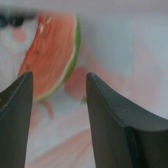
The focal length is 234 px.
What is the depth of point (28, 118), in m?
0.127
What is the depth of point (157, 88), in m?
0.322
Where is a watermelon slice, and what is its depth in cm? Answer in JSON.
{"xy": [57, 55], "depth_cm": 27.8}
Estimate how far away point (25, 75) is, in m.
0.138
